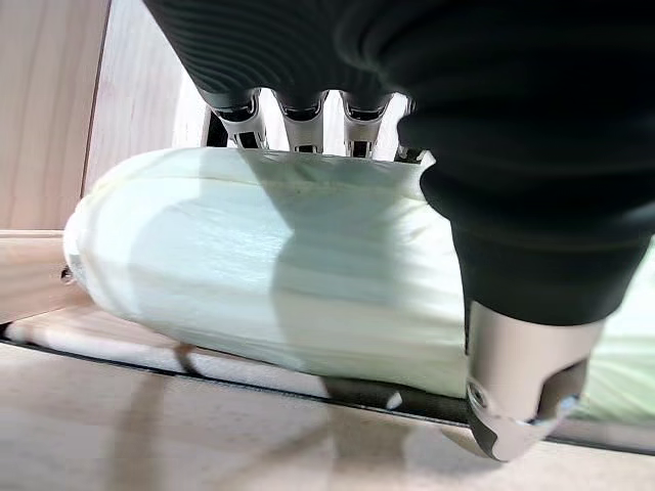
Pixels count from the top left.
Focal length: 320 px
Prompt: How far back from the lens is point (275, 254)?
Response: 9.4cm

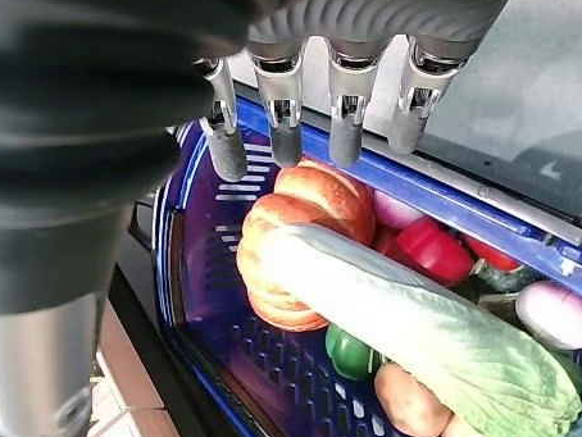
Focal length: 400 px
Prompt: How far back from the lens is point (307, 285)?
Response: 37.7cm

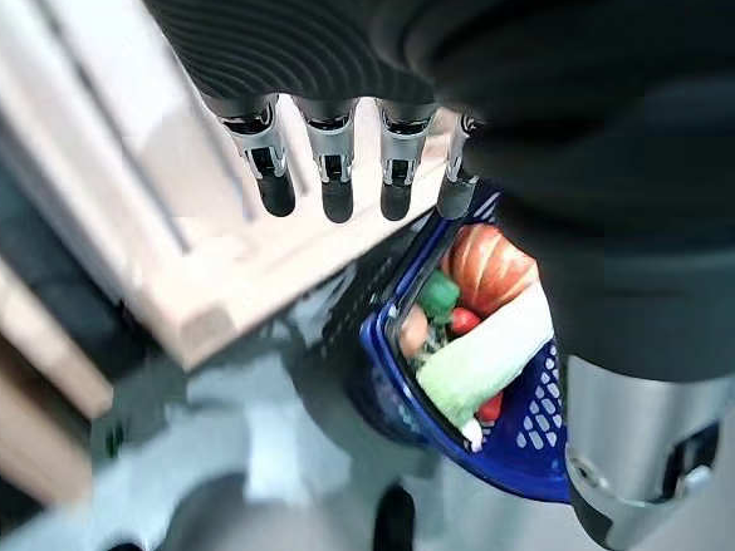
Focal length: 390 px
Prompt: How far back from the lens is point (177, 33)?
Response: 7.6cm

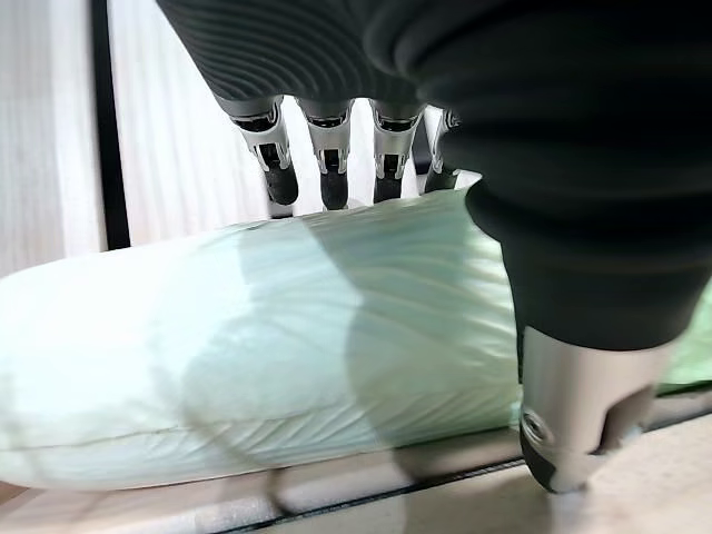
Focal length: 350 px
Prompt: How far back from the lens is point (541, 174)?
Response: 5.3cm

